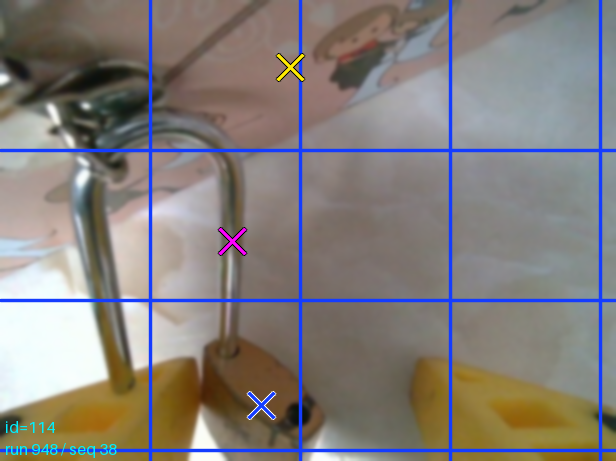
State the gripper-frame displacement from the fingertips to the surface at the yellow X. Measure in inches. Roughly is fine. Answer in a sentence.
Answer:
The gripper-frame move from the fingertips to the surface at the yellow X is 0 in left, 3 in up and 0 in forward.
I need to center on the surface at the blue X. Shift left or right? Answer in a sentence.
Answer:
The surface at the blue X is positioned to the gripper's left.
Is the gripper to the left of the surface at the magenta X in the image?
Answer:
no
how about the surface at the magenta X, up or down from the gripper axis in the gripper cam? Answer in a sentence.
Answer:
To face the surface at the magenta X head-on, the arm should shift in its camera frame up.
